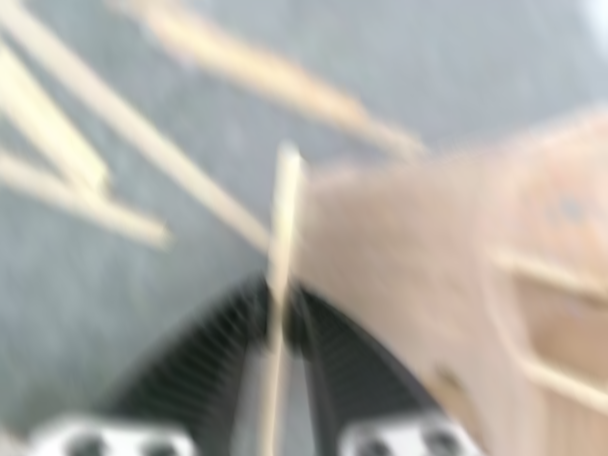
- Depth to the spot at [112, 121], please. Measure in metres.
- approximately 0.215 m
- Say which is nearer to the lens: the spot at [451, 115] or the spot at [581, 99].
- the spot at [451, 115]
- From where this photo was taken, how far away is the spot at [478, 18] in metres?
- approximately 0.322 m
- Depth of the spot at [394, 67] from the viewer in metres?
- approximately 0.290 m
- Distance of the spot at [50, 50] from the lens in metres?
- approximately 0.202 m
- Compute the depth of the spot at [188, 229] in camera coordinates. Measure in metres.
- approximately 0.236 m
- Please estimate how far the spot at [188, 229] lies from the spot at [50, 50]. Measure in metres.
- approximately 0.106 m
